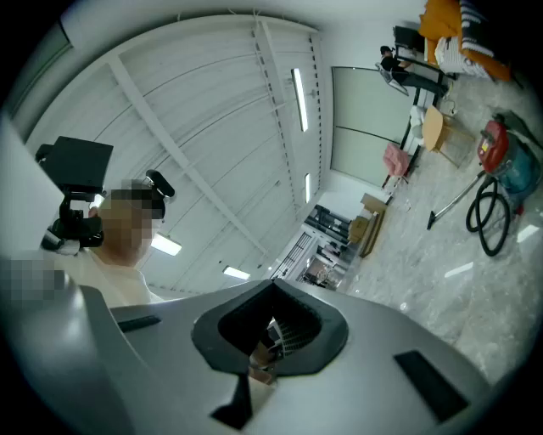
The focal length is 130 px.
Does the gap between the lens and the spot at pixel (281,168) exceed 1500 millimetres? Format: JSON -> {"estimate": true}
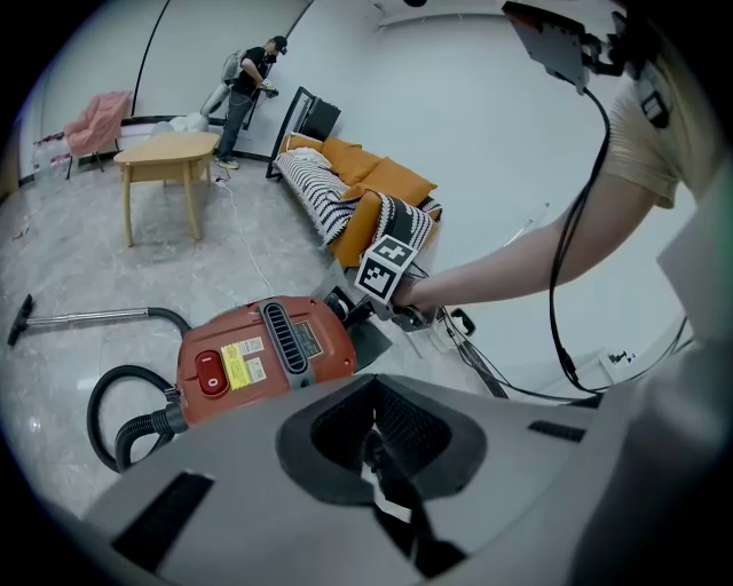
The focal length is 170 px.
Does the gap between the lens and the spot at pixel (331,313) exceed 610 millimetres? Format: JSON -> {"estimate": false}
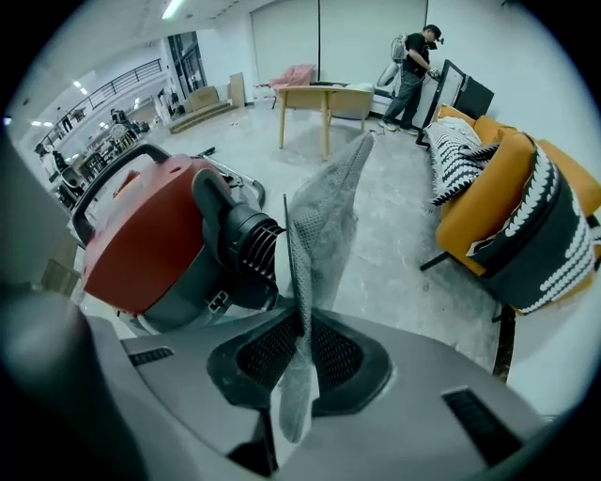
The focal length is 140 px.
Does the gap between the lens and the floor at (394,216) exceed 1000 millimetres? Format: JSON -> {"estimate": false}
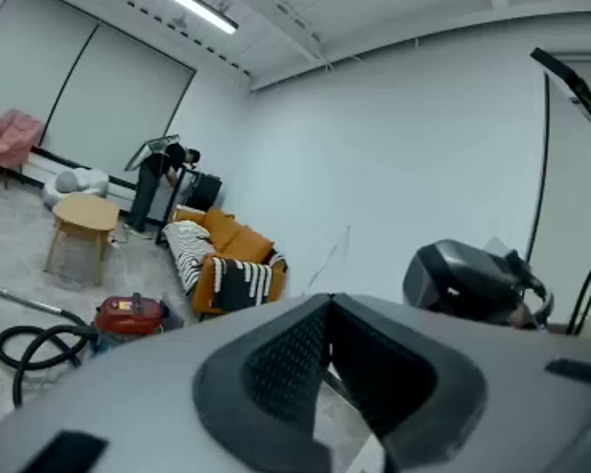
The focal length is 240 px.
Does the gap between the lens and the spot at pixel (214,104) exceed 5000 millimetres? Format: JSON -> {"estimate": false}
